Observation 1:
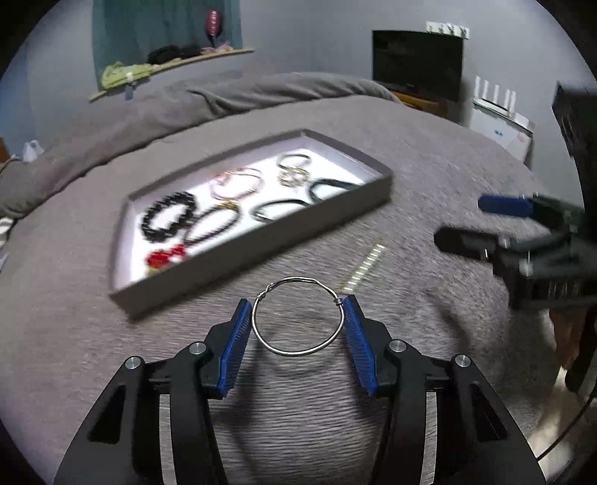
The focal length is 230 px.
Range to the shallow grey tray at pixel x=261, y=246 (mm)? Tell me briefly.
Looks like 185mm.
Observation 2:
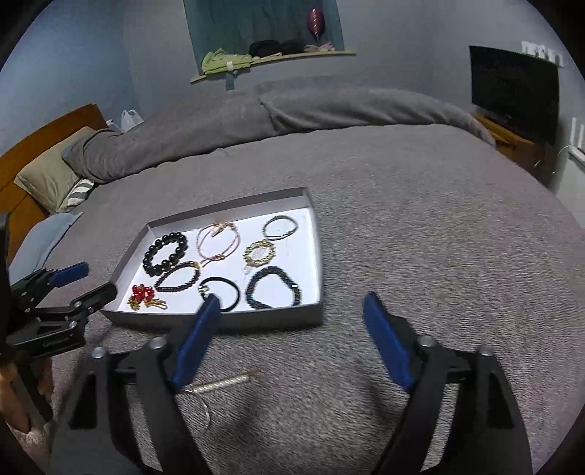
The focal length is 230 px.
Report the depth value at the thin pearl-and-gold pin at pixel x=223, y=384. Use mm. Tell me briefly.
Approximately 160mm.
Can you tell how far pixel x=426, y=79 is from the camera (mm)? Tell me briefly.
1461mm, roughly.
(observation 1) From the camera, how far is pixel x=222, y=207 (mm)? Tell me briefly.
Estimated at 255mm.
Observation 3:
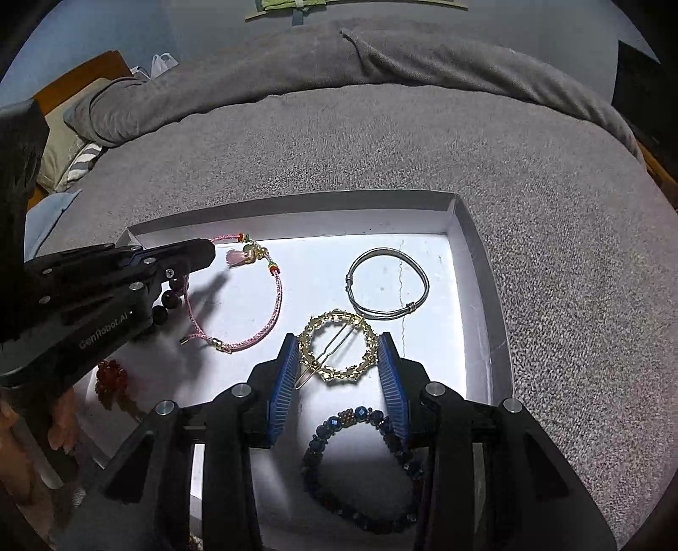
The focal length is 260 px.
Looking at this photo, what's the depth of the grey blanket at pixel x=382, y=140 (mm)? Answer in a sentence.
Its depth is about 256mm.
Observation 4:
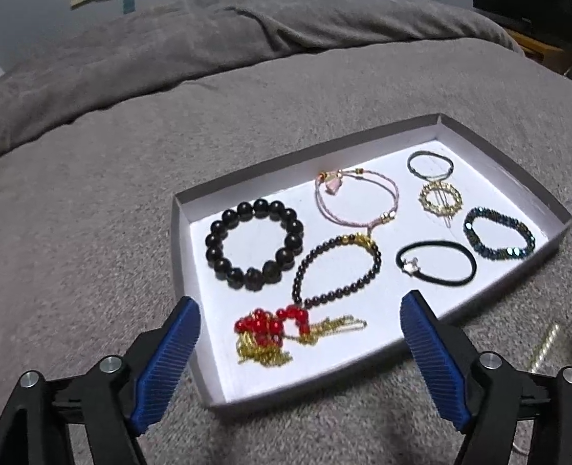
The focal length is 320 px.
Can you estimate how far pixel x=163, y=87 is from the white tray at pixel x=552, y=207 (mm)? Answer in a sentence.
It comes to 666mm.
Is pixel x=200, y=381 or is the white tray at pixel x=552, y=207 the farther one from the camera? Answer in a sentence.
The white tray at pixel x=552, y=207 is deeper.
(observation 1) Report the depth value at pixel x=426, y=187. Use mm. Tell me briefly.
About 257mm.
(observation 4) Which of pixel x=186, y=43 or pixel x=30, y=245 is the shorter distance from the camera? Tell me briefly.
Looks like pixel x=30, y=245.
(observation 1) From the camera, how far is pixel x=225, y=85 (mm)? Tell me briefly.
598mm, roughly.
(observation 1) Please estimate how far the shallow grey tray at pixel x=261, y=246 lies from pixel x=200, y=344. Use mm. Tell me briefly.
Roughly 115mm in a straight line.
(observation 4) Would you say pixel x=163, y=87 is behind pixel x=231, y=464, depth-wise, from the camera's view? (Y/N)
Y
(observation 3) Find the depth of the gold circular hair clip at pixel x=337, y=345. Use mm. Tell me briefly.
134mm, roughly.
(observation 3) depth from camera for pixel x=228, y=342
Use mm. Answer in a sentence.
The camera is 147mm from pixel x=228, y=342.
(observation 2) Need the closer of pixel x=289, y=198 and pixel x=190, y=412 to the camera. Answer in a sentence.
The closer one is pixel x=190, y=412.
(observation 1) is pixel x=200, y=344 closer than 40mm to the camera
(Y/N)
N
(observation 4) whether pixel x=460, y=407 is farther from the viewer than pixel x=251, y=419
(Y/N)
N
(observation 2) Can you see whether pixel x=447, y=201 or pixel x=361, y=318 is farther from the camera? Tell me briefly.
Pixel x=447, y=201.
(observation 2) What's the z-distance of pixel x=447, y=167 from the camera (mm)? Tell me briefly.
Roughly 354mm.
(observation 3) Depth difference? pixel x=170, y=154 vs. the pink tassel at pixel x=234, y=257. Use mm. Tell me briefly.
Approximately 182mm.
